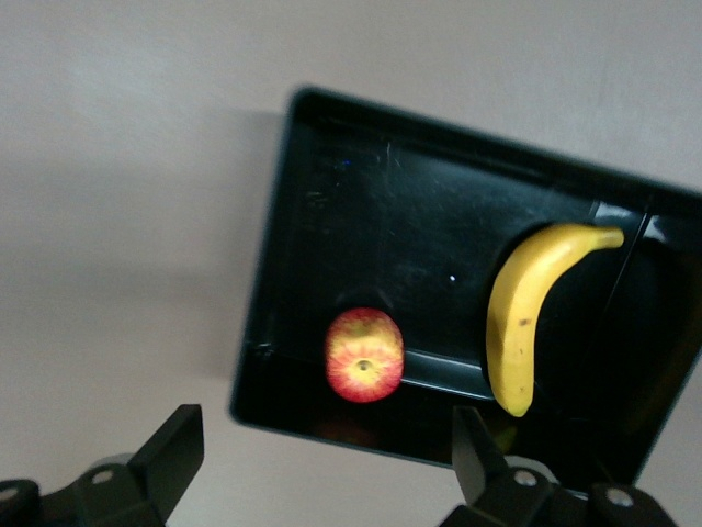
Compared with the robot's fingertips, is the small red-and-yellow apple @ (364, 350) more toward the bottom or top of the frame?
top

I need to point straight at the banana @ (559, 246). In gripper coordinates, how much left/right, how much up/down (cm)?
right 17.7 centimetres; up 6.4 centimetres

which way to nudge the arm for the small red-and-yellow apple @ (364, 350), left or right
right

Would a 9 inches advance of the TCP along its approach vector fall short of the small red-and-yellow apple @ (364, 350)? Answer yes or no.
no

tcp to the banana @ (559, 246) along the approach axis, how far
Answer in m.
0.186 metres

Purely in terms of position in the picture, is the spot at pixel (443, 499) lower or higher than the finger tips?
lower

